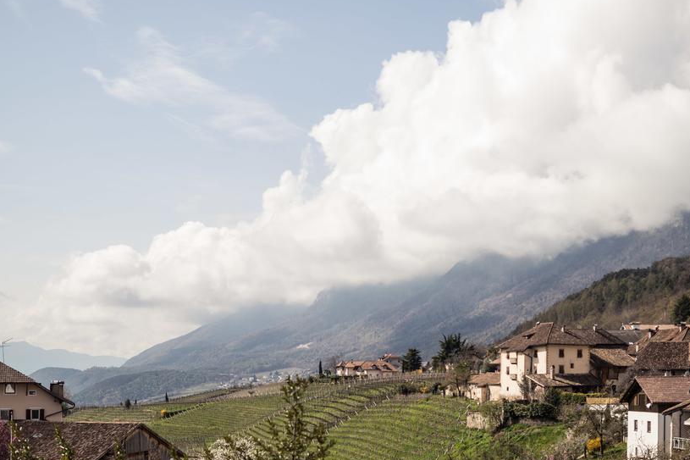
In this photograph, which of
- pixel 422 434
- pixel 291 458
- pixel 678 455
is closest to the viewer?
pixel 291 458

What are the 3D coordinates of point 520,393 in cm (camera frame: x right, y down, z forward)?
(1612, 1505, 7919)

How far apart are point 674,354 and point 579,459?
57.6 feet

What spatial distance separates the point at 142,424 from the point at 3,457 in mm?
7763

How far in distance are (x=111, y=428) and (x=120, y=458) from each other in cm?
3037

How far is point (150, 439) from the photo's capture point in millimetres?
45338

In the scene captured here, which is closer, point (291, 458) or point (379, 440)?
point (291, 458)

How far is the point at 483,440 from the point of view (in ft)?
220

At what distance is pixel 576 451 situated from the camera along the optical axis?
5743 centimetres

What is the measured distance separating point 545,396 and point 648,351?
9.35 meters

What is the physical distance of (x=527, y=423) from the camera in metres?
68.7

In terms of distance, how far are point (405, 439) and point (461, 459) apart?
10.7 metres

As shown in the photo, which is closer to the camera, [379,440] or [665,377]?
[665,377]

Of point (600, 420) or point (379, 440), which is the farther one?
point (379, 440)

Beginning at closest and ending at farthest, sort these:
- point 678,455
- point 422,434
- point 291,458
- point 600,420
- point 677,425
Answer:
1. point 291,458
2. point 678,455
3. point 677,425
4. point 600,420
5. point 422,434

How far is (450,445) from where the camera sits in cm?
6790

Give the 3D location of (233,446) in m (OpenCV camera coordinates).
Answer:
(-2.17, 4.20, 16.65)

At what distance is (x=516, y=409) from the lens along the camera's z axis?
2770 inches

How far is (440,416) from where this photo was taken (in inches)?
3038

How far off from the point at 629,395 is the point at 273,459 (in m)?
45.1

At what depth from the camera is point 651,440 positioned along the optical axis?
51398mm

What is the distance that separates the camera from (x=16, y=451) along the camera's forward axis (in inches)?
708

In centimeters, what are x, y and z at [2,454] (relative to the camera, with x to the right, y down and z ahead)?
(-1831, 1199, 4566)
